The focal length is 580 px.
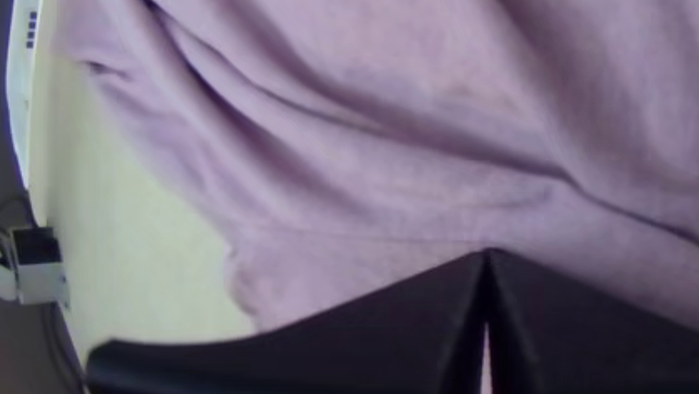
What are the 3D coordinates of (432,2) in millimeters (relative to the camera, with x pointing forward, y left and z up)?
(112, -16, 40)

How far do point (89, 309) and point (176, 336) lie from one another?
0.252 metres

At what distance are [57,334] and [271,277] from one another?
0.633m

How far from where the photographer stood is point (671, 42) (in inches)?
3.12

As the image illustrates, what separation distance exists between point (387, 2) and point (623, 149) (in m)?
0.065

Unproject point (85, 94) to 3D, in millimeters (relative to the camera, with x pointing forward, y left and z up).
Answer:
(429, 219, 74)

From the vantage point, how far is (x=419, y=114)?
0.411 feet

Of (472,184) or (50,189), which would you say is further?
(50,189)

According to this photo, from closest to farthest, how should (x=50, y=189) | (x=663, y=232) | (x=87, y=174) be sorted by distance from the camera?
(x=663, y=232) → (x=87, y=174) → (x=50, y=189)

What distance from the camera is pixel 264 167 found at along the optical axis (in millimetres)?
168

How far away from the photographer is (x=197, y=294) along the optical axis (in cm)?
27.0

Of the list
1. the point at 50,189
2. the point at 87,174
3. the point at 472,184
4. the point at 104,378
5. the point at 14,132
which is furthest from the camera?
the point at 14,132

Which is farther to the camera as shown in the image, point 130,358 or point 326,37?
point 326,37

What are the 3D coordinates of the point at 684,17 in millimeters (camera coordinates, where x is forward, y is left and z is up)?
(77, -53, 28)

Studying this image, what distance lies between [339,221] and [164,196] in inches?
6.71

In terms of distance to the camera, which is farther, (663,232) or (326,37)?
(326,37)

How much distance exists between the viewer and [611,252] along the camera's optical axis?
9.1 centimetres

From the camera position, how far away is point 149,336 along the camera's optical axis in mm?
348

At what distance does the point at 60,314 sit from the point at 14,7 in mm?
690

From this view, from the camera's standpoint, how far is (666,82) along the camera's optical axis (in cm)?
8.1

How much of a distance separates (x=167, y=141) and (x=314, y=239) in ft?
0.352

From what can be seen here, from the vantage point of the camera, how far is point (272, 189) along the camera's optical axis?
164 millimetres

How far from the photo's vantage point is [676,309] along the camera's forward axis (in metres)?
0.081
